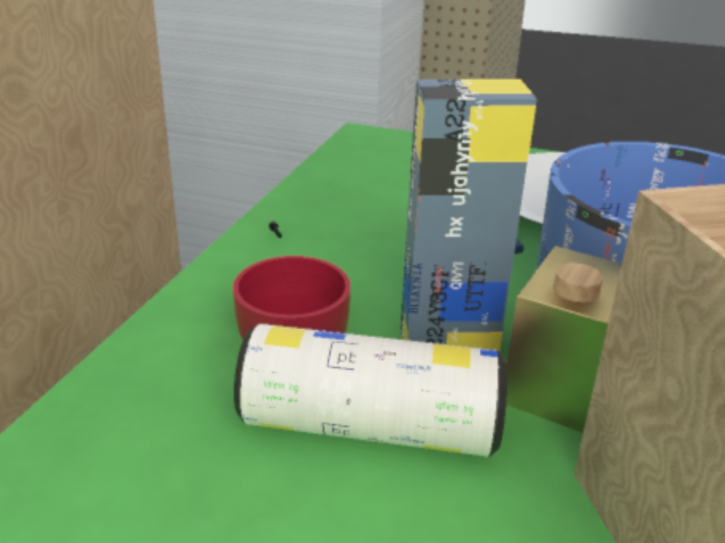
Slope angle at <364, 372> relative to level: 34°
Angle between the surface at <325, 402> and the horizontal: 72°
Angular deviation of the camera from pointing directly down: 59°
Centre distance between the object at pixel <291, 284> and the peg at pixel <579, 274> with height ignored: 16.7cm
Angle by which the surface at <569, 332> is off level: 90°
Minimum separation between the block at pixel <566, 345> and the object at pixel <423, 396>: 1.0cm
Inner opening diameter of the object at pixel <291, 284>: 6.7cm
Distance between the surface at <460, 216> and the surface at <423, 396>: 10.3cm
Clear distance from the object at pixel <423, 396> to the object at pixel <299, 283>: 2.3cm
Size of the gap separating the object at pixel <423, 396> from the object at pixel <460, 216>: 3.5cm
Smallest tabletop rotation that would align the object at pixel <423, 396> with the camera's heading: 83°
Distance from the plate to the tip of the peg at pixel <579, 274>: 0.9cm
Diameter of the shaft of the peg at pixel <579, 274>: 2.3cm
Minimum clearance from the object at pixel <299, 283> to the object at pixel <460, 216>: 3.2cm
